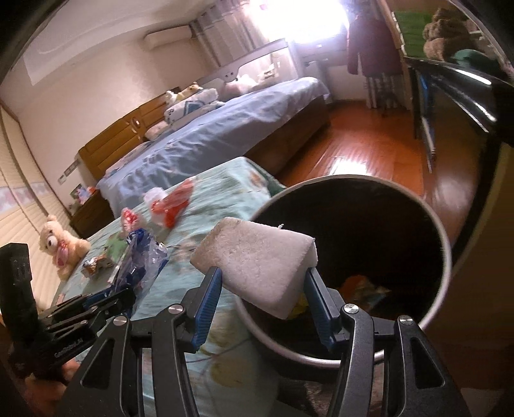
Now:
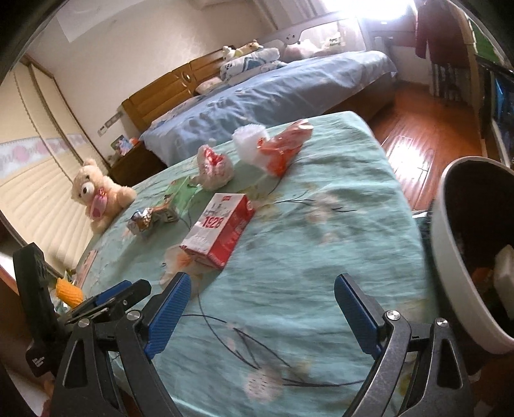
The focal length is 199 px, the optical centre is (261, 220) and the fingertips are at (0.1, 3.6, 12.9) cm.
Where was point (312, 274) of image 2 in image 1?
[170, 294]
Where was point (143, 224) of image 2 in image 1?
[91, 269]
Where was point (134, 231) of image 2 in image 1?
[86, 275]
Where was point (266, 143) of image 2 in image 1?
[157, 205]
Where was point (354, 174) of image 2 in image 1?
[213, 220]
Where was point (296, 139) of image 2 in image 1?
[179, 198]
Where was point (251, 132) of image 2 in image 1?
[152, 196]
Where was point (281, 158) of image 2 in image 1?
[168, 215]
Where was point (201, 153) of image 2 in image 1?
[122, 215]
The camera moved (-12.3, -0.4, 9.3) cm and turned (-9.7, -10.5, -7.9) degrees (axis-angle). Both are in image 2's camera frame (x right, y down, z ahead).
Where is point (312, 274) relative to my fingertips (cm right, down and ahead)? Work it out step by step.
Match in image 1: (170, 294)
Lens distortion: too large to triangulate
Estimated depth ≈ 15.6 cm
Right of the camera ≈ 4.2 cm
Down from the camera ≈ 4.5 cm
Offset = (right, down, depth) − fingertips = (4.2, 4.5, 15.6) − (0.1, 3.6, 12.9) = (4.1, 0.9, 2.7) cm
Between the fingers? no
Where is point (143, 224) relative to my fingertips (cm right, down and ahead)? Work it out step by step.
Match in image 1: (91, 269)
Lens distortion: too large to triangulate
Estimated depth ≈ 28.3 cm
Right of the camera ≈ -19.2 cm
Down from the camera ≈ 0.6 cm
Offset = (right, down, depth) − fingertips = (-19.2, 0.6, 28.3) − (0.1, 3.6, 12.9) = (-19.3, -3.0, 15.4) cm
Between the fingers? no
